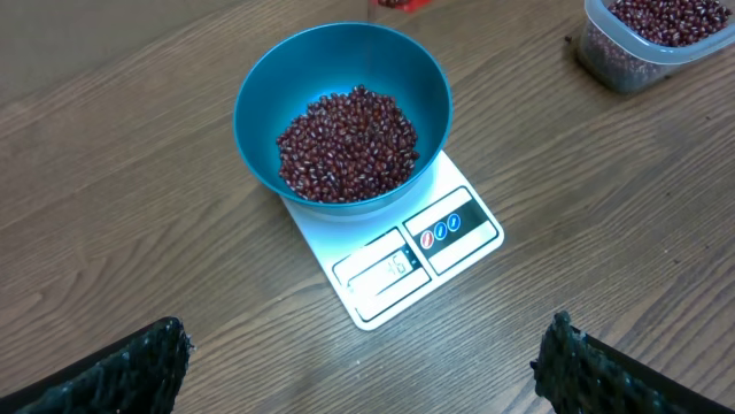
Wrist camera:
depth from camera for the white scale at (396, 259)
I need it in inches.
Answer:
12.7 inches
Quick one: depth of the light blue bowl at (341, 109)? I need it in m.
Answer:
0.344 metres
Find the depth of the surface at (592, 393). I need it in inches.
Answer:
3.0 inches
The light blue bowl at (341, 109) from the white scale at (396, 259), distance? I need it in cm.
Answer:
14.5 centimetres
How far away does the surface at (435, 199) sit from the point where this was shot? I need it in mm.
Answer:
337 millimetres
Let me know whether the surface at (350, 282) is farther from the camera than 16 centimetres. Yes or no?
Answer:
Yes
